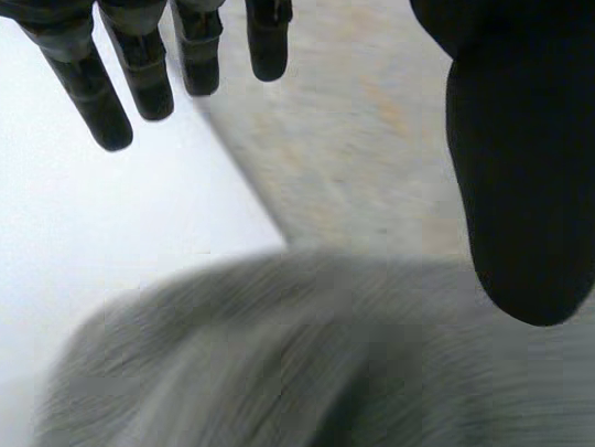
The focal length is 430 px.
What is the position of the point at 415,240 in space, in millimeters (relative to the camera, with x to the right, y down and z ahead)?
(151, 22, 559)

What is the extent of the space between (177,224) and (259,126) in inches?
7.63

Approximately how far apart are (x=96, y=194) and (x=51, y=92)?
0.548 ft

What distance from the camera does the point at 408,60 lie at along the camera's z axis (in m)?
0.57

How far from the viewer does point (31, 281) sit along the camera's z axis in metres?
0.47

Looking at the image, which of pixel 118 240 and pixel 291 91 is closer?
pixel 118 240

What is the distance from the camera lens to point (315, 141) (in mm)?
613

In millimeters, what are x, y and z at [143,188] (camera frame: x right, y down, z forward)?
(-205, -47, 572)

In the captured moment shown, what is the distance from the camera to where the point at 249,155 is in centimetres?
65.0

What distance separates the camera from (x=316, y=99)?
24.22 inches

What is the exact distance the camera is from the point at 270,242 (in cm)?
60.9

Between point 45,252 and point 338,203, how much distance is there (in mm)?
372

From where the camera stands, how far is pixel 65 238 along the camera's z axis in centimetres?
50.8

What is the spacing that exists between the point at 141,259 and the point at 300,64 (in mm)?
350

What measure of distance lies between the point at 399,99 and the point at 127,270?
0.41 metres

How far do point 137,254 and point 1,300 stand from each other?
152mm

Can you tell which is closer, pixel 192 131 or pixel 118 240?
pixel 118 240

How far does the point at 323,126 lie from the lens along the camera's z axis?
2.002ft

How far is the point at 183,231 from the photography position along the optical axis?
56.4 centimetres

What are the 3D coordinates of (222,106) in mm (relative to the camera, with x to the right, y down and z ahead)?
(-117, -180, 671)
